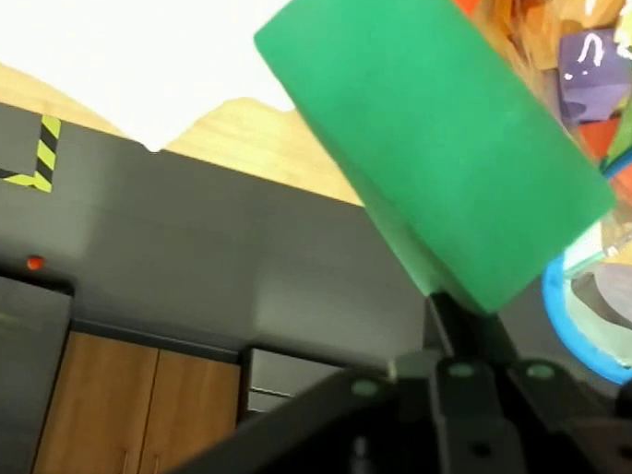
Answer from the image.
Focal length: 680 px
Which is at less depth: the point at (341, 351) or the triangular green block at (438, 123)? The triangular green block at (438, 123)
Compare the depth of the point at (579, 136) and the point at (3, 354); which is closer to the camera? The point at (579, 136)
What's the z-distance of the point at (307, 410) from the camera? 0.11 m
